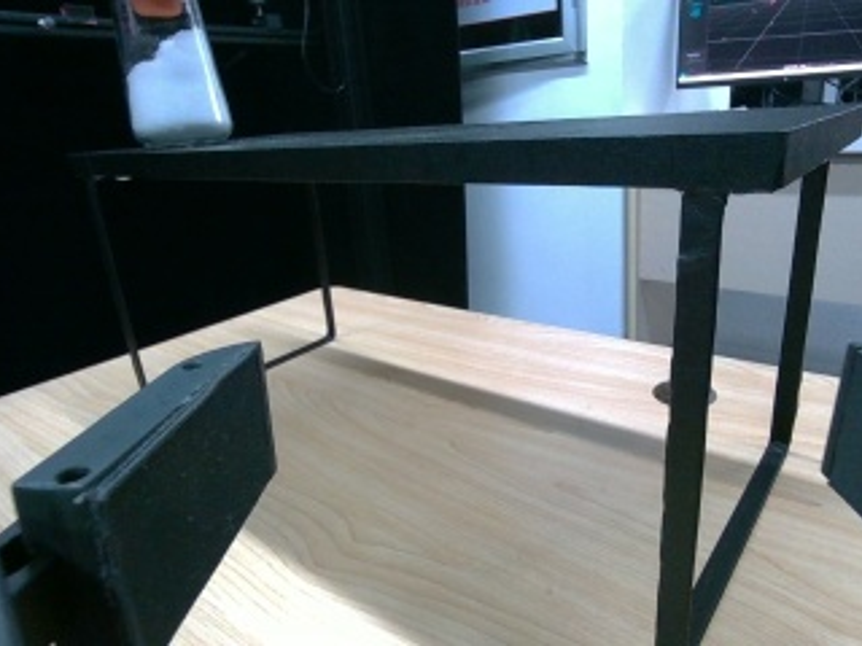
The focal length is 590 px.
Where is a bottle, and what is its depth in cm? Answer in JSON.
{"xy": [176, 100], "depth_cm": 31.5}
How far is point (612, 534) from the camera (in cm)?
27.4
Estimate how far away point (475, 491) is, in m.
0.311
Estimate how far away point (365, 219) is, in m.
1.087
